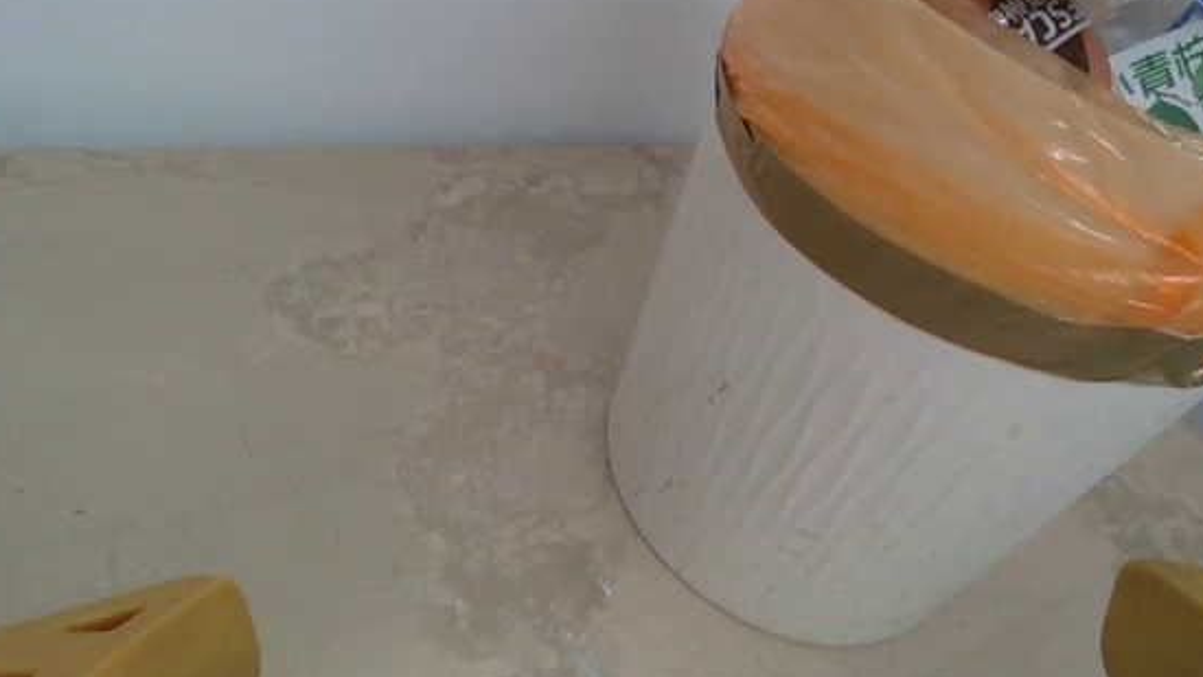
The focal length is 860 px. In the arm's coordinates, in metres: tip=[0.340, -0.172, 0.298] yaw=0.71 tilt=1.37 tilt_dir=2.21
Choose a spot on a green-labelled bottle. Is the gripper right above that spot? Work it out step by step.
Green-labelled bottle: pixel (1186, 99)
Spot straight below the gripper: below the picture
Offset right in the picture ≈ 0.163 m
Offset up in the picture ≈ 0.196 m
Picture right, in the arm's axes = (cos(yaw), sin(yaw)) = (cos(0.71), sin(0.71)) = (0.758, 0.652)
Picture up, in the arm's axes = (-sin(yaw), cos(yaw)) = (-0.652, 0.758)
Move = offset right * picture right + offset up * picture up = 0.163 * (0.758, 0.652) + 0.196 * (-0.652, 0.758) = (-0.004, 0.255) m
Goal = tip + move = (0.340, -0.172) + (-0.004, 0.255) = (0.336, 0.083) m
Length of the move = sqrt((-0.004)^2 + 0.255^2) = 0.255 m
Lined up (within 0.02 m)? 0.255 >= 0.02, so no
